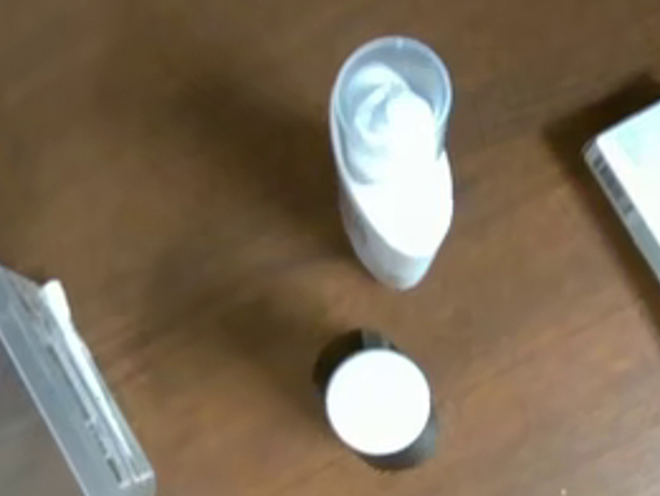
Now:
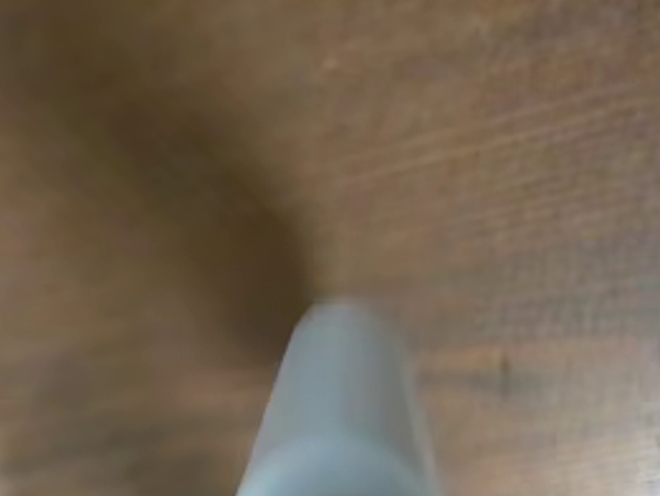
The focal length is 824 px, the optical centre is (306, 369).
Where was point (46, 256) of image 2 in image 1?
[140, 189]
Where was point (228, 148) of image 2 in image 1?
[243, 92]
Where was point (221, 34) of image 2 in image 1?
[225, 30]
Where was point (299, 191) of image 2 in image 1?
[292, 106]
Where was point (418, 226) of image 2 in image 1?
hidden
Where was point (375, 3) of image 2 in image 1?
out of view
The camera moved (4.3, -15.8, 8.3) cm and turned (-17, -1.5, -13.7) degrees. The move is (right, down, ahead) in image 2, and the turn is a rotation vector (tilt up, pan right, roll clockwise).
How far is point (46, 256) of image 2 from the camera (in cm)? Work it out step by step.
Same point in image 1: (140, 189)
Lens distortion: small
Without the rotation = (140, 189) rotated by (17, 1.5, 13.7) degrees = (227, -128)
Shift in y = -128 - 256 = -384 px
Pixels from centre = -128 - 369 = -497 px
Depth = (focal length · move down - pixels from centre · move ahead) / shift = (824 · (-15.8) - (-497) · 8.3) / (-384) = (-13019.2 - (-4125.1)) / (-384) = -8894.1 / (-384) = 23.2 cm
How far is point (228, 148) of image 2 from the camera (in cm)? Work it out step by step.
Same point in image 1: (243, 92)
Lens distortion: small
Without the rotation = (243, 92) rotated by (17, 1.5, 13.7) degrees = (367, -224)
Shift in y = -224 - 148 = -372 px
Pixels from centre = -224 - 369 = -593 px
Depth = (focal length · move down - pixels from centre · move ahead) / shift = (824 · (-15.8) - (-593) · 8.3) / (-372) = (-13019.2 - (-4921.9)) / (-372) = -8097.3 / (-372) = 21.8 cm
